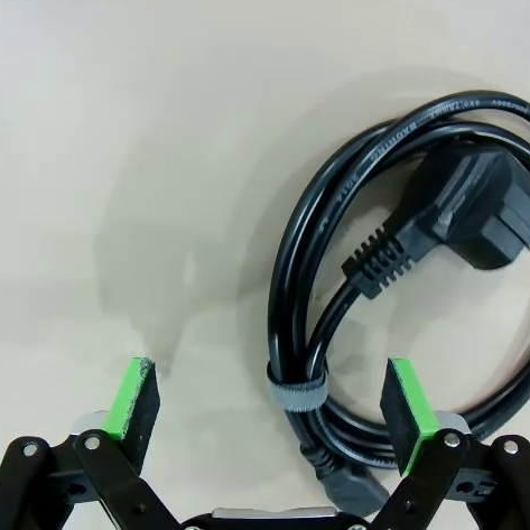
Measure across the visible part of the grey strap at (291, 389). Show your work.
Actual span ~ 2.1 cm
Opposite edges: (269, 387), (328, 394)
Apparent span = sqrt((328 - 269)**2 + (394 - 387)**2) = 59 px
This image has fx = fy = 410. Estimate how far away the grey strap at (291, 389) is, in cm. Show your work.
Distance = focal length * actual span / apparent span = 410 * 2.1 / 59 = 14.6 cm
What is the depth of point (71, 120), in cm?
12.0
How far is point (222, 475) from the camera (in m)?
0.175
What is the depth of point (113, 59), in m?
0.114
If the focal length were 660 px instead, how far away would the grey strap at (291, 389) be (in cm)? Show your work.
Distance = focal length * actual span / apparent span = 660 * 2.1 / 59 = 23.5 cm
